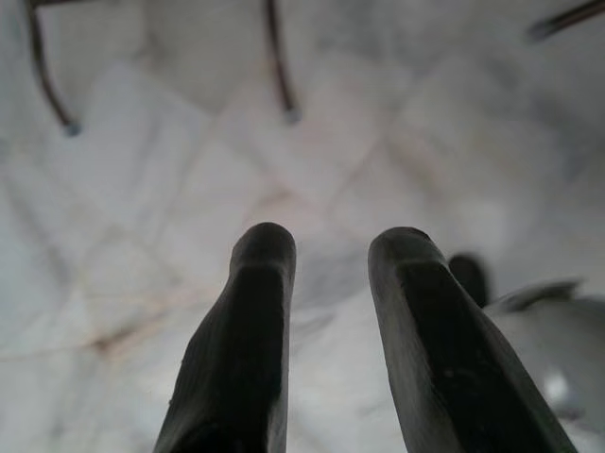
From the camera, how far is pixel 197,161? Estimated at 72.9 cm.
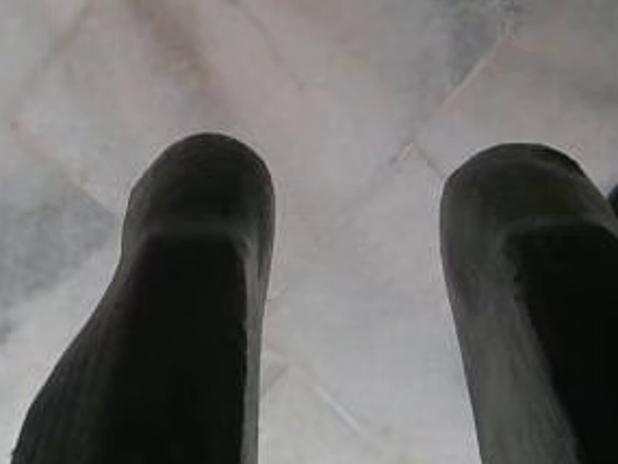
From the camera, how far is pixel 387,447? Estimated at 67.8 cm.
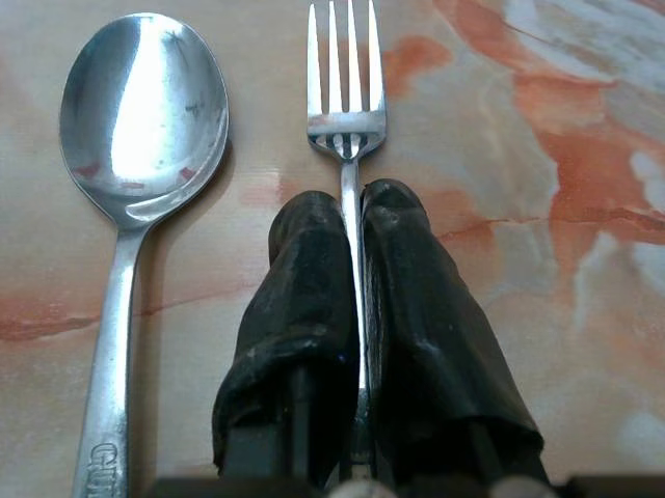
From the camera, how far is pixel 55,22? Estimated at 12.3 cm.
